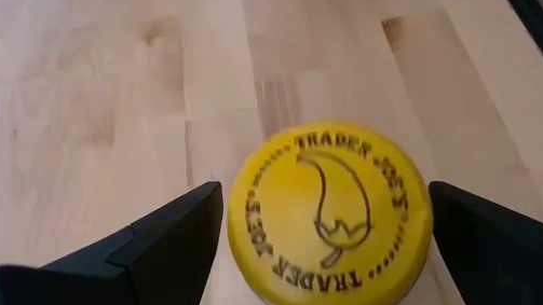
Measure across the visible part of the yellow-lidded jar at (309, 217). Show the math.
Actual size: about 4.7 cm
Edges: (228, 201), (430, 241)
Size in the image = sqrt((430 - 228)^2 + (241 - 201)^2) = 206 px
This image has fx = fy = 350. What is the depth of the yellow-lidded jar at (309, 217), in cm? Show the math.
Distance = focal length * actual size / size in the image = 350 * 4.7 / 206 = 8.0 cm
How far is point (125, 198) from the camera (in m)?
0.202
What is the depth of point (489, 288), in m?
0.078
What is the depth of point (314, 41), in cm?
24.3
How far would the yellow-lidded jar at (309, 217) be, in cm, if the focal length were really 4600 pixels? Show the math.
Distance = focal length * actual size / size in the image = 4600 * 4.7 / 206 = 105.0 cm
